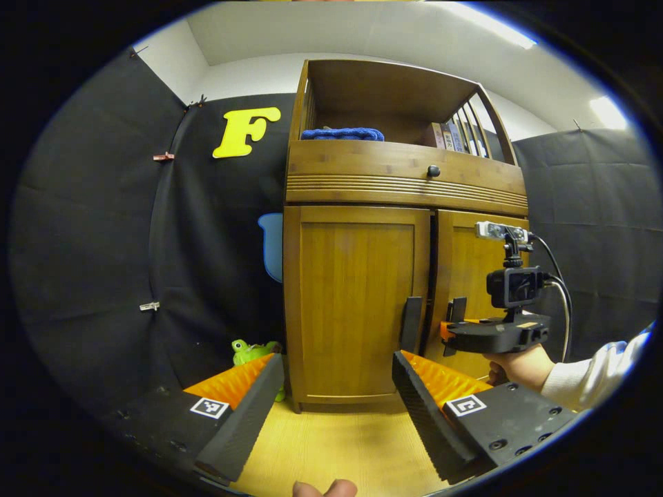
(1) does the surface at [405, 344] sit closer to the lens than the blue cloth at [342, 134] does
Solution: yes
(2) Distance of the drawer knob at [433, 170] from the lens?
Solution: 37 cm
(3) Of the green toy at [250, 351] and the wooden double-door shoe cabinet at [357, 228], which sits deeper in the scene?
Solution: the green toy
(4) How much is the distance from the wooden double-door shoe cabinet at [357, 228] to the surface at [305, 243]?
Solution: 10 cm
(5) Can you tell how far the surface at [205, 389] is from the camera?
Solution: 8 cm
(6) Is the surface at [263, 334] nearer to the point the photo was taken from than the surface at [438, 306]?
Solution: no
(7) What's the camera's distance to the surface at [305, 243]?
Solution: 40 cm
